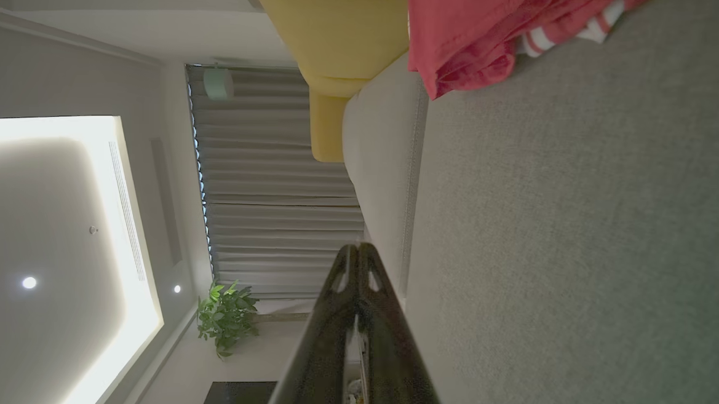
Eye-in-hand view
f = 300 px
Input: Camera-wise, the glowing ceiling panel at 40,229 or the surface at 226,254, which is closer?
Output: Between the glowing ceiling panel at 40,229 and the surface at 226,254, the one closer to the camera is the glowing ceiling panel at 40,229.
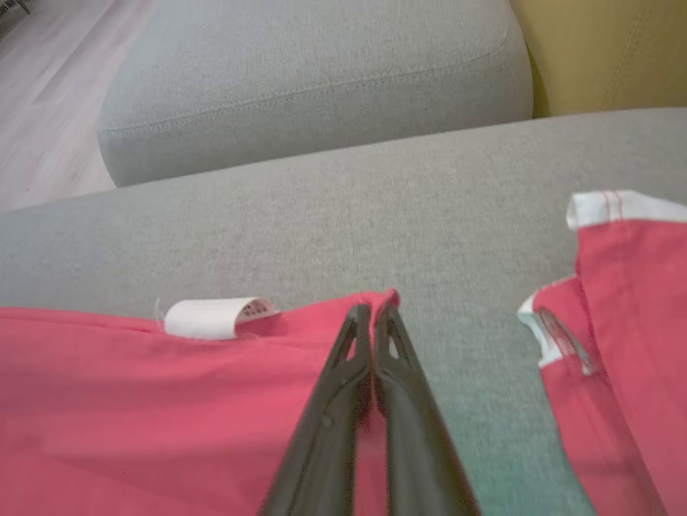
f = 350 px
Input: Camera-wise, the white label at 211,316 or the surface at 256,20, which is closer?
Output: Between the white label at 211,316 and the surface at 256,20, the one closer to the camera is the white label at 211,316.
